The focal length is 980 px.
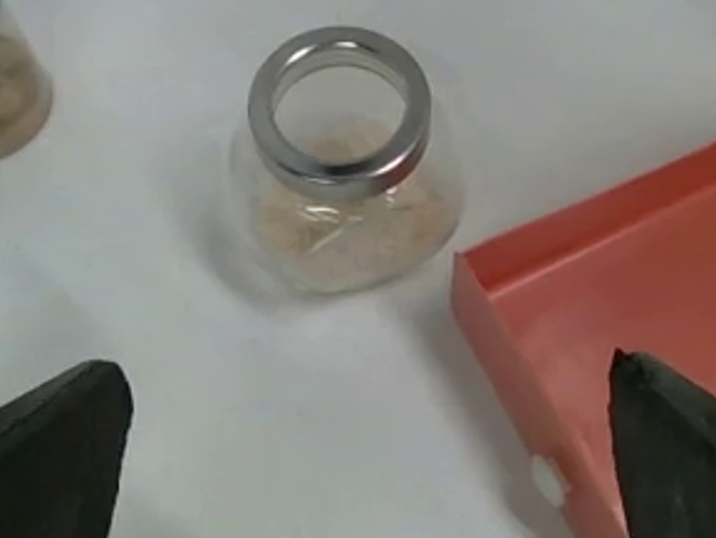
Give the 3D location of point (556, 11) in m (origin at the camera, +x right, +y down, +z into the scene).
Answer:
(0.102, -0.133, 0.497)

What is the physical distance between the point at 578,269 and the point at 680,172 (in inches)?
2.43

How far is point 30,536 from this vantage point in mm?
113

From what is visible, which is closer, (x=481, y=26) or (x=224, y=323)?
(x=224, y=323)

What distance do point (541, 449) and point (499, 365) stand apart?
1.50 inches

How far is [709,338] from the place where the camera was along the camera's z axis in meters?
0.430

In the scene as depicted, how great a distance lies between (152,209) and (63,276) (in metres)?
0.050

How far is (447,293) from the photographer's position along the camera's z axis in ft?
1.457

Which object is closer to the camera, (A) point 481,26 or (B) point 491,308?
(B) point 491,308

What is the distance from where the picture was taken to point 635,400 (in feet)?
0.430

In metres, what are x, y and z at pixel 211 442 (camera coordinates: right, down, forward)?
(-0.062, 0.074, 0.423)

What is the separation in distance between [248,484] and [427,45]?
23.1 centimetres

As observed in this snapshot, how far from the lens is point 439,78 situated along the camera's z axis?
0.484m

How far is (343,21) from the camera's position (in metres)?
0.498

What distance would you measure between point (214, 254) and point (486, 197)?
0.426ft

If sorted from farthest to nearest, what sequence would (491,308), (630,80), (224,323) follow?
1. (630,80)
2. (224,323)
3. (491,308)

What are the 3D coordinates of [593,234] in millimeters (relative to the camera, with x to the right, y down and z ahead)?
(106, -16, 436)

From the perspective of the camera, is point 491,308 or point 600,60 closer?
point 491,308

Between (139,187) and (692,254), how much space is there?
0.259 m

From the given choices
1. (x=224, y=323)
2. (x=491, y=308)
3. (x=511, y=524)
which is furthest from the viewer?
(x=224, y=323)

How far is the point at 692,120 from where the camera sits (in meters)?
0.473

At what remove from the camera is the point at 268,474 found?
0.418 metres

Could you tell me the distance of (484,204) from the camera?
0.460m
